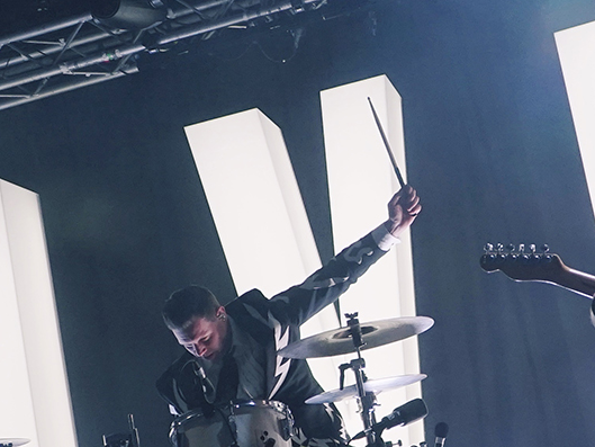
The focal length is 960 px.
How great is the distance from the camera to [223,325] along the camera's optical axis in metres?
4.78

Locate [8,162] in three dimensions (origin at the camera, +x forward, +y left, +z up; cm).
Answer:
(729, 202, 42)

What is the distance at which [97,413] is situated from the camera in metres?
6.55

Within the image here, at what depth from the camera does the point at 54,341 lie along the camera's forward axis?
6.72 metres

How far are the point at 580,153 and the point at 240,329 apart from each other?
236 cm

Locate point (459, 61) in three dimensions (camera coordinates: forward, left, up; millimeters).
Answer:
(6145, -1041, 1039)

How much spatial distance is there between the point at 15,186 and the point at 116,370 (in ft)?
4.86

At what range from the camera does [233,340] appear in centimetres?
480

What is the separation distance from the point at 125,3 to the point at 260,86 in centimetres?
119

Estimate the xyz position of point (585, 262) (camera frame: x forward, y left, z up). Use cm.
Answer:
(557, -172, -23)

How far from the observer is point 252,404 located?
3965mm

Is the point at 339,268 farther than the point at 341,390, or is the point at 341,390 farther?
the point at 339,268

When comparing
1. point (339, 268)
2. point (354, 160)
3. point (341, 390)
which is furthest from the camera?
point (354, 160)

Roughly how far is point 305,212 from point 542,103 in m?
1.68

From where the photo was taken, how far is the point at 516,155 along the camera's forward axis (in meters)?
5.87

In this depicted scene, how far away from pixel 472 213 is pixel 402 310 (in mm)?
751

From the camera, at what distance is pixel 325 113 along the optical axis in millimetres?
6333

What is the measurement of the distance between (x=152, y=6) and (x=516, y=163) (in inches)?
92.4

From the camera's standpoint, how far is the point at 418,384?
5817 millimetres

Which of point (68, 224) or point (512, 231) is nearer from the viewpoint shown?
point (512, 231)

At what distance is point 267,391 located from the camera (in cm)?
475

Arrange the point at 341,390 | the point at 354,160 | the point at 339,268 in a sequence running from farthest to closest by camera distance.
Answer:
1. the point at 354,160
2. the point at 339,268
3. the point at 341,390

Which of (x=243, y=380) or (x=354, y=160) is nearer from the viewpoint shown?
(x=243, y=380)
